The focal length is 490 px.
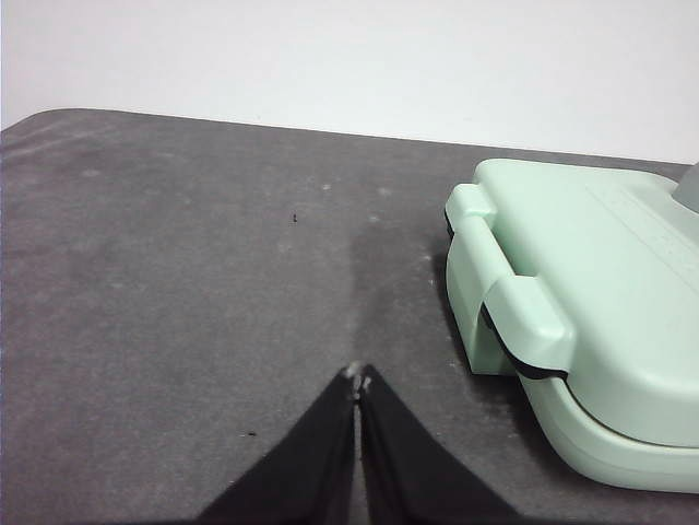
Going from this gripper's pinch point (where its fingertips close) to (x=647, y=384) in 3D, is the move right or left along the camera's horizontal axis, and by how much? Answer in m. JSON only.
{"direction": "right", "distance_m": 0.111}

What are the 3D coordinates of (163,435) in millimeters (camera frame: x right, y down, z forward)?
(-96, 85, 246)

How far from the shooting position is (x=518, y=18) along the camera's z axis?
642mm

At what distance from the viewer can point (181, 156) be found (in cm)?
56.3

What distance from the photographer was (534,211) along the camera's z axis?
1.022ft

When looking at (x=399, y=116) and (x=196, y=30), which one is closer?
(x=196, y=30)

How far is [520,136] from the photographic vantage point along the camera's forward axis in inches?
28.58

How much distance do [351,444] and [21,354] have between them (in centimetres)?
25.9

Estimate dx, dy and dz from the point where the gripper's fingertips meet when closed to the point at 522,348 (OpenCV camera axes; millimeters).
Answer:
(75, 10, 107)

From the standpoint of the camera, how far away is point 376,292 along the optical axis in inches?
14.70

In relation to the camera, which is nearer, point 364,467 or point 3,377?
point 364,467

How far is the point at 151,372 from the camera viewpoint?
0.281 metres

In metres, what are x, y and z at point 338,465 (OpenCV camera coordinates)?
(-0.004, 0.036, 0.089)

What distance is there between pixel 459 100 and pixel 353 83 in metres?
0.150

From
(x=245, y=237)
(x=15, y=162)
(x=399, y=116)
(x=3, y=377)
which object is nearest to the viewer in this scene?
(x=3, y=377)

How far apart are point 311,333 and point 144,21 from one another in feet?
1.668

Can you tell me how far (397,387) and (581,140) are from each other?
594mm

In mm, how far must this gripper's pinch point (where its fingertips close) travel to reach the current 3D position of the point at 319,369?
180

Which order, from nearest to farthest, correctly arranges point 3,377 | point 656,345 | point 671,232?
point 656,345, point 3,377, point 671,232

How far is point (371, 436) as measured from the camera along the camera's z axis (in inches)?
3.78

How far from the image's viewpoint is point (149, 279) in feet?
1.170

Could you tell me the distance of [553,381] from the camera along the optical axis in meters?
0.233

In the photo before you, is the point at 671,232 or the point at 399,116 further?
the point at 399,116

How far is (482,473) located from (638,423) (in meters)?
0.080

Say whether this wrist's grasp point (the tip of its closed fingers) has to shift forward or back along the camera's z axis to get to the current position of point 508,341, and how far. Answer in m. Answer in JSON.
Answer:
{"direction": "forward", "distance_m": 0.115}

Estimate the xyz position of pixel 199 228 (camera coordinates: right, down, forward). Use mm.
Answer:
(-136, -30, 428)

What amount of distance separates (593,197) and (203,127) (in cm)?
50.5
